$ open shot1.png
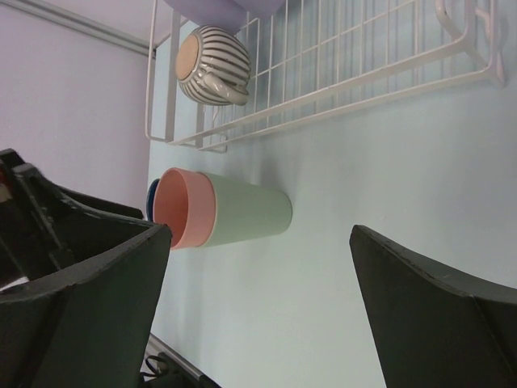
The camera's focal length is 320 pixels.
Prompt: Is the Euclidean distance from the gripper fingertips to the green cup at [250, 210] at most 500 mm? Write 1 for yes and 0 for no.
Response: 1

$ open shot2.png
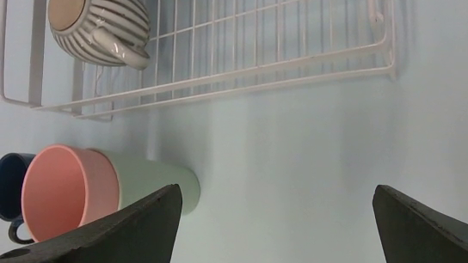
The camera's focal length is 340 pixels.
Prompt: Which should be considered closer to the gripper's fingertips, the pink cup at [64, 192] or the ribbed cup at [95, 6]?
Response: the pink cup

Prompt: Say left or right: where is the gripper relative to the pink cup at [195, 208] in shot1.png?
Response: right

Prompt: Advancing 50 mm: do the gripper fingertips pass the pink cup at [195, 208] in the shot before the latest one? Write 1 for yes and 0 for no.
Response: 0

